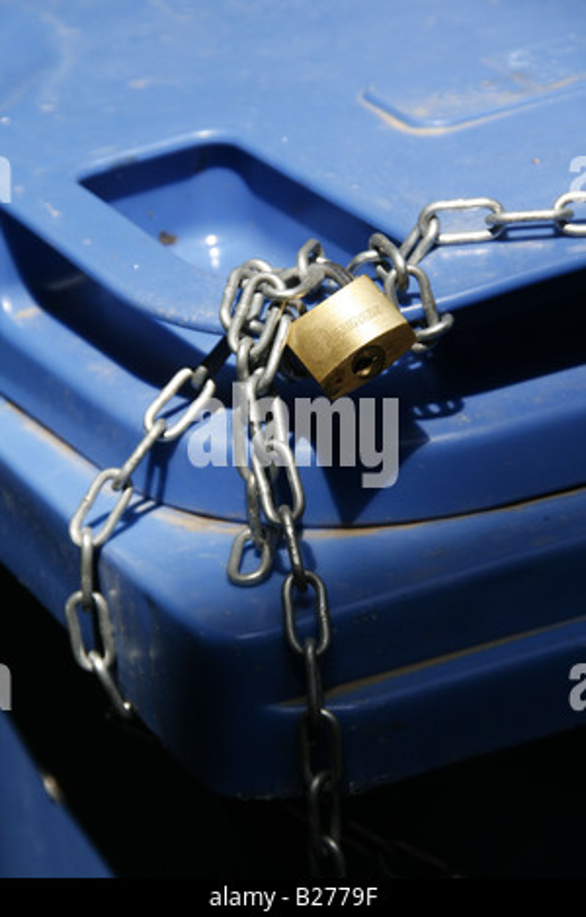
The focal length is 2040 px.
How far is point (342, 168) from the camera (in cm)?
91.1
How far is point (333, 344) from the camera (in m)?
0.755
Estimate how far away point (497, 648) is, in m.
0.801
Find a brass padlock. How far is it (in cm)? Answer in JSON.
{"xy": [350, 336], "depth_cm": 75.4}
